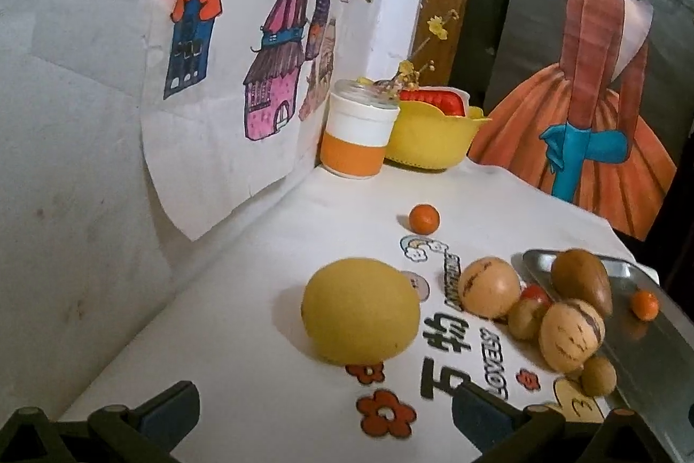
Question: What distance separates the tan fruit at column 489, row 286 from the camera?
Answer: 26.0 cm

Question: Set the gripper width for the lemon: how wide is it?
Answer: 6.1 cm

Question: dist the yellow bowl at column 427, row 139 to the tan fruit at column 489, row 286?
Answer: 30.0 cm

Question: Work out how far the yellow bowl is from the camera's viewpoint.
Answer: 48.6 cm

